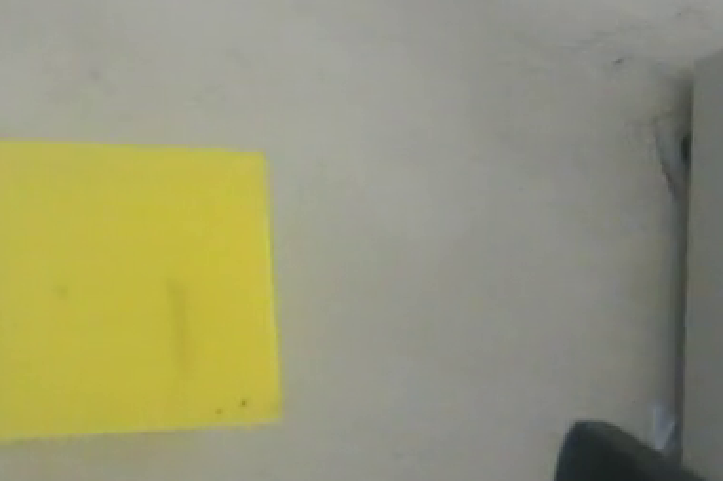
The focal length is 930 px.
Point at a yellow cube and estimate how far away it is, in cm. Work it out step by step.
Position in the image: (122, 289)
Opposite edges: (126, 145), (126, 432)
Size in pixels = 432 - 145 = 287 px
Physical size ~ 5.8 cm
Distance from the camera = focal length * physical size / size in pixels = 930 * 5.8 / 287 = 18.8 cm
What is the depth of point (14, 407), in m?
0.176
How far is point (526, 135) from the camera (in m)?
0.291
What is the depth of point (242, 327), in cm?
19.2
